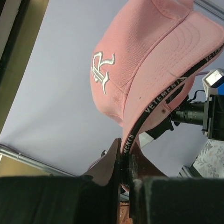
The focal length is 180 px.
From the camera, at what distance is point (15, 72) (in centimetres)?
240.4

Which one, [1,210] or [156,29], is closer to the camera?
[1,210]

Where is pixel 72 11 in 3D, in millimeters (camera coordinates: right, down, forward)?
(-171, -445, 823)

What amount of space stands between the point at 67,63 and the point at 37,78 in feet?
0.525

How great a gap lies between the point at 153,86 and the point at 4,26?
8.691 ft

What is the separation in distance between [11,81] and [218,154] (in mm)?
2493

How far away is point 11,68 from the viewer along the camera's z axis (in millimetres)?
2395

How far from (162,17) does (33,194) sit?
0.561 feet

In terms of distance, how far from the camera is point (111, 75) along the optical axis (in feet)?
0.602

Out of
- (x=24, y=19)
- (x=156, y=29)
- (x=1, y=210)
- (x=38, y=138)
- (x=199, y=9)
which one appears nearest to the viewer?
(x=1, y=210)

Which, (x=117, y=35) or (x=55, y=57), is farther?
(x=55, y=57)

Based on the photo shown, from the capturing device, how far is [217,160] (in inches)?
28.74

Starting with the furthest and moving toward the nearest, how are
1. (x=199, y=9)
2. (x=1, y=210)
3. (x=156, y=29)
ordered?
(x=199, y=9) > (x=156, y=29) > (x=1, y=210)

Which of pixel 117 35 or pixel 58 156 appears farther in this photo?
pixel 58 156

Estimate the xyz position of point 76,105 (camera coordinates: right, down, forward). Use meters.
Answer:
(-0.172, -0.031, 0.918)

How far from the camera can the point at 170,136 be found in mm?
929

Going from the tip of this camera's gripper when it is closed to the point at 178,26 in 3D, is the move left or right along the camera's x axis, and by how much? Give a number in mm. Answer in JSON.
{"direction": "right", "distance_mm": 44}

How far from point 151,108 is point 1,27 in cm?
266.8

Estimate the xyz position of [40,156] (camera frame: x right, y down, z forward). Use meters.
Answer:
(-0.370, 0.233, 0.980)

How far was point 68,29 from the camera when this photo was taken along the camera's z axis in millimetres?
841

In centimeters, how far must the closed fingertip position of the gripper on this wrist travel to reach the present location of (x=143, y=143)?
38.7

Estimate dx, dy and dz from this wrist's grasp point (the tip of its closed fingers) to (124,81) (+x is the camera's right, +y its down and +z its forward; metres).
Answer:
(0.000, -0.049, 0.021)

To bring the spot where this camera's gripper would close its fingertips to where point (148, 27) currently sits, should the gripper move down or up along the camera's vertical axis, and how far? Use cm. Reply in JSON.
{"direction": "up", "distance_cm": 9.7}

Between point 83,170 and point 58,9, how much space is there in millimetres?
791

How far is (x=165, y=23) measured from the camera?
15.7 cm

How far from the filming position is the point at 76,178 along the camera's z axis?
35mm

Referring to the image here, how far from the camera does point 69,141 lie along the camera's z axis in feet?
3.145
